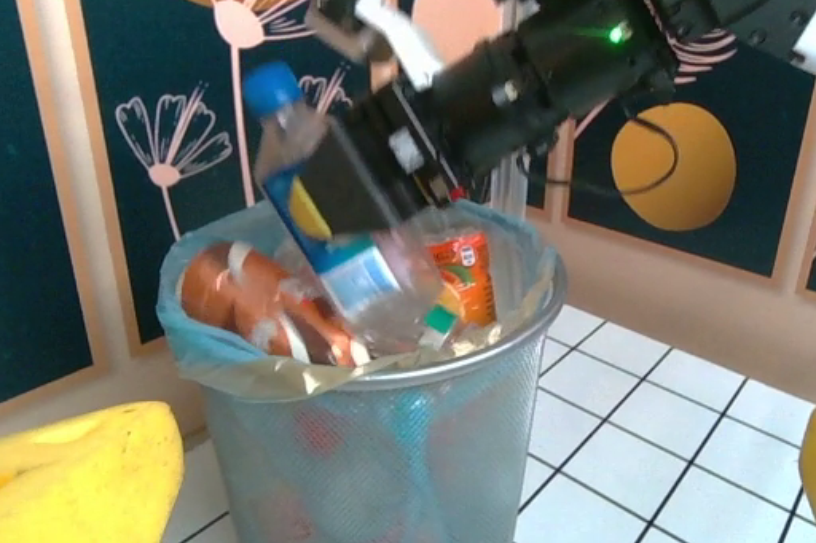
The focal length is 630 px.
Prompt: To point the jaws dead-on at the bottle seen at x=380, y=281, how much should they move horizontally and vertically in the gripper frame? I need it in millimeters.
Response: Move 58mm to the left and 119mm down.

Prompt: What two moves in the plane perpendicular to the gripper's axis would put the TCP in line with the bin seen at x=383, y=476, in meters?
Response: Go 0.057m to the left and 0.215m down.

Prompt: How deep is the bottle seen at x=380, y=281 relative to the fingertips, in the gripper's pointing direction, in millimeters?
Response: The bottle seen at x=380, y=281: 223mm.

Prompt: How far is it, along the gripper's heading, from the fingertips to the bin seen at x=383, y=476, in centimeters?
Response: Roughly 17.4cm.

